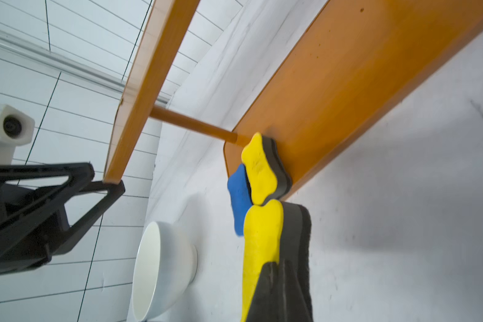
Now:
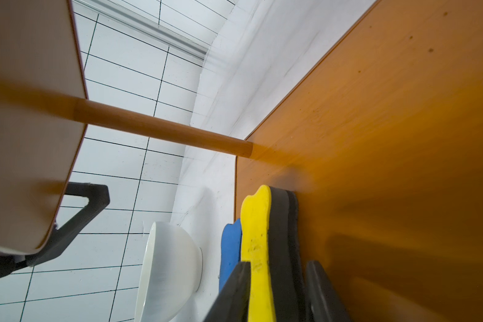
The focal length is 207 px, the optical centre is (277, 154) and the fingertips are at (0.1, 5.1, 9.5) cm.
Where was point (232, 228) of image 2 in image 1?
[236, 174]
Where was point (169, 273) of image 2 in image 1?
[171, 262]
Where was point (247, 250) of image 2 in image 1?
[252, 170]
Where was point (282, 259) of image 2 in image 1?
[273, 162]
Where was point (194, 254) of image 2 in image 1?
[190, 249]
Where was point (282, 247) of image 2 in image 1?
[272, 158]
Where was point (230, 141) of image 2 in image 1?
[223, 131]
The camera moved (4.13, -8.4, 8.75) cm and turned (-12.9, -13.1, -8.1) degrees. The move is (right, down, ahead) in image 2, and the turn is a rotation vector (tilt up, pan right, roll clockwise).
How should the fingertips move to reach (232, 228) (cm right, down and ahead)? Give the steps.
Same point in image 1: (236, 174)
Lens distortion: small
With the camera's turn undone = (236, 174) rotated by (12.9, 13.1, 8.1) degrees = (285, 125)
Parallax in y = 125 - 228 = -103 px
Pixels from centre = 125 - 154 = -29 px
Depth = (focal length × move down - pixels from centre × move ahead) / parallax = (207 × (-8.4) - (-29) × 8.75) / (-103) = (-1738.8 - (-253.75)) / (-103) = -1485.05 / (-103) = 14.4 cm
Right of the camera ≈ -3.1 cm
Down from the camera ≈ 4.8 cm
Offset = (right, down, depth) - fingertips = (-3.1, 4.8, 14.4) - (0.1, 5.1, 9.5) = (-3.2, -0.3, 4.9) cm
Between the fingers? no
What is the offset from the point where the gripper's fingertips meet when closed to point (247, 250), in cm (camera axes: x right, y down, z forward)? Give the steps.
Same point in image 1: (252, 170)
Lens distortion: small
With the camera's turn undone = (252, 170) rotated by (12.9, 13.1, 8.1) degrees = (301, 123)
Parallax in y = 123 - 250 = -127 px
Pixels from centre = 123 - 154 = -31 px
Depth = (focal length × move down - pixels from centre × move ahead) / parallax = (207 × (-8.4) - (-31) × 8.75) / (-127) = (-1738.8 - (-271.25)) / (-127) = -1467.55 / (-127) = 11.6 cm
Right of the camera ≈ -1.7 cm
Down from the camera ≈ 5.0 cm
Offset = (right, down, depth) - fingertips = (-1.7, 5.0, 11.6) - (0.1, 5.1, 9.5) = (-1.8, -0.1, 2.1) cm
Between the fingers? no
